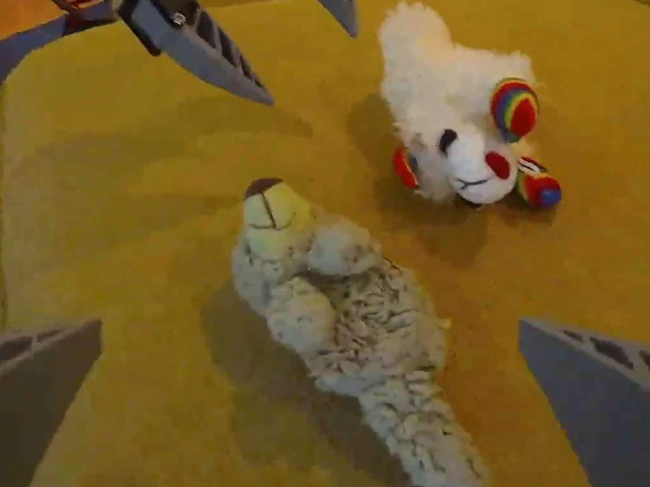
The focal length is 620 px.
**Question:** Roughly how long would you say the shaggy beige animal near (353, 313) is? I need it in inches.
**Answer:** About 4.7in.

**Question:** Let me know the depth of the shaggy beige animal near (353, 313). I need it in inches.
**Answer:** Approximately 9.4in.

**Question:** Tell me if the shaggy beige animal near (353, 313) is wider than 1in. Yes or no?
**Answer:** Yes

